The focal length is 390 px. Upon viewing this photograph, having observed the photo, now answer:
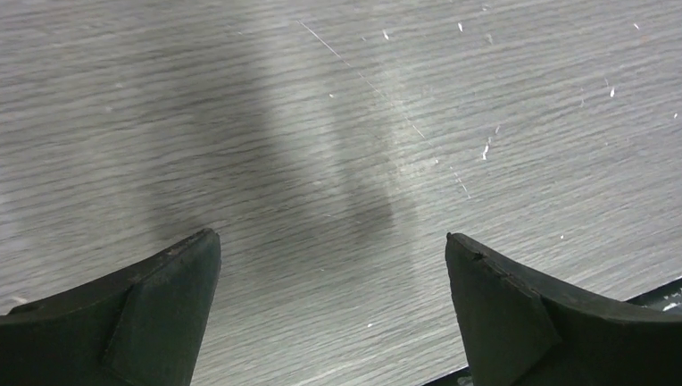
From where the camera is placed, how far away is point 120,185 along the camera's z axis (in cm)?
14.0

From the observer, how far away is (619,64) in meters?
0.19

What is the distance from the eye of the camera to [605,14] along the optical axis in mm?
184

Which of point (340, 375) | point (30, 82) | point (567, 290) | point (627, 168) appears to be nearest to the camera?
point (567, 290)

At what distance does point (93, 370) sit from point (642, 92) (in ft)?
0.84

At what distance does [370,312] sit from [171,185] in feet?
0.35

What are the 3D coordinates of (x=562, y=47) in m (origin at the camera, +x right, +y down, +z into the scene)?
(0.105, -0.068, 0.181)

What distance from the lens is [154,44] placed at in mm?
133

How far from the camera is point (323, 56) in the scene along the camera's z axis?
0.494ft

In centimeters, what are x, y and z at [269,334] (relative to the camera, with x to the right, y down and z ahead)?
(-3.2, 6.3, 17.1)

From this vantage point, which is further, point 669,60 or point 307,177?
point 669,60

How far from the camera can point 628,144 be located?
207 mm

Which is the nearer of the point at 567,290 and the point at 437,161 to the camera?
the point at 567,290

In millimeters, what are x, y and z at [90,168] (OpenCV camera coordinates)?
(-89, -9, 136)

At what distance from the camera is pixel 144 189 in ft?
0.47

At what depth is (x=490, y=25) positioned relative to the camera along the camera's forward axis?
0.17 metres

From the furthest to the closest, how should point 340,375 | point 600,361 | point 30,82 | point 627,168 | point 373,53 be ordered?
point 627,168
point 340,375
point 373,53
point 30,82
point 600,361

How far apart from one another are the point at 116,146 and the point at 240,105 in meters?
0.05

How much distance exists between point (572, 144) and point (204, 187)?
178mm

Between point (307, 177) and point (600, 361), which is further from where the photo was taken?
point (307, 177)

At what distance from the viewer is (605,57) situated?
0.623 ft

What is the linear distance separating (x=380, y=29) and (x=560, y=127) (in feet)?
0.34

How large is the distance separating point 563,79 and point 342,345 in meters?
0.17
